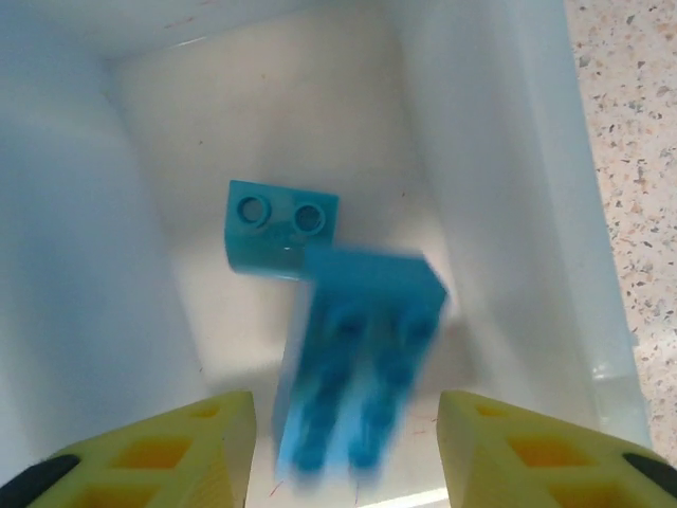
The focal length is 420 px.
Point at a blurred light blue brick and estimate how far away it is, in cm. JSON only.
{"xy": [360, 361], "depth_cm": 10.3}
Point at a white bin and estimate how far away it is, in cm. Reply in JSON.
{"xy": [508, 159], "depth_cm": 14.6}
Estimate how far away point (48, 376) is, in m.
0.091
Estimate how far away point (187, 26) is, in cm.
13.1
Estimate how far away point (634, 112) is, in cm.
14.4
